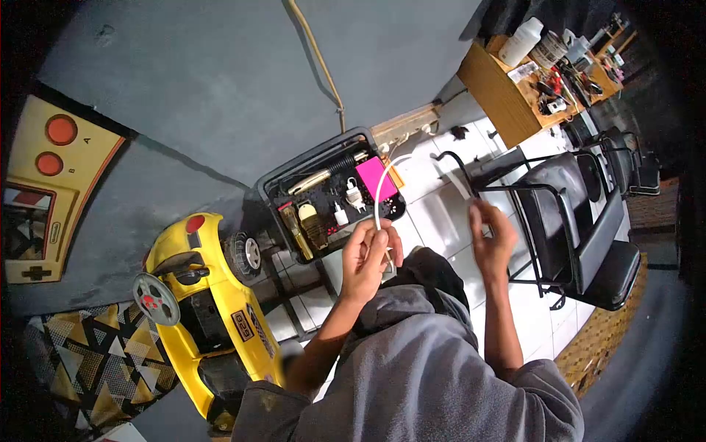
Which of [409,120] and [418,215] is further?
[418,215]

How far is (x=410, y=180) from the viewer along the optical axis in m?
1.29

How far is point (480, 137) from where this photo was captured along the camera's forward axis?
128.7cm

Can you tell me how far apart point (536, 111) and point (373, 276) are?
600 millimetres

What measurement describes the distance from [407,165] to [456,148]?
1.239 ft

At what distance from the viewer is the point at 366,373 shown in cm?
22.7

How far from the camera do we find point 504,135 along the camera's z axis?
0.53 m

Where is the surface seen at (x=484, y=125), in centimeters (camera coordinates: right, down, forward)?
(96.6, -71.5, 127.7)

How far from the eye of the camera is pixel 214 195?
1.961 feet

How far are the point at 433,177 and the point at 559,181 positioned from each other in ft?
2.52

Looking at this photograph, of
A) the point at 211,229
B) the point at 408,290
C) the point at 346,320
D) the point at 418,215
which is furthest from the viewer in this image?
the point at 418,215

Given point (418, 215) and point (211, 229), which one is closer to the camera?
point (211, 229)

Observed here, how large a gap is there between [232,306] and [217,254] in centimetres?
14.0

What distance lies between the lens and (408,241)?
1.29m

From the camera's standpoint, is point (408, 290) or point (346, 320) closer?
point (346, 320)

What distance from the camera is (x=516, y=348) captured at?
27.3 centimetres

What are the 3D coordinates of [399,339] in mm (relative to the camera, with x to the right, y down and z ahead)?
(72, 159, 286)

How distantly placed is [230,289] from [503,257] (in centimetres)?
59.6

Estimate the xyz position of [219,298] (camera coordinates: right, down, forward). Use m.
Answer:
(-0.318, 0.177, 0.469)

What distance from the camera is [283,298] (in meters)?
1.25

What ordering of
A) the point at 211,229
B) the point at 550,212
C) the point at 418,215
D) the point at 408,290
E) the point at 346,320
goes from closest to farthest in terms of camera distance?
the point at 346,320 < the point at 408,290 < the point at 211,229 < the point at 550,212 < the point at 418,215

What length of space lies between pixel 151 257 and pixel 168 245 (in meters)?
0.10

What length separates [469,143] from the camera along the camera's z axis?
1282 mm
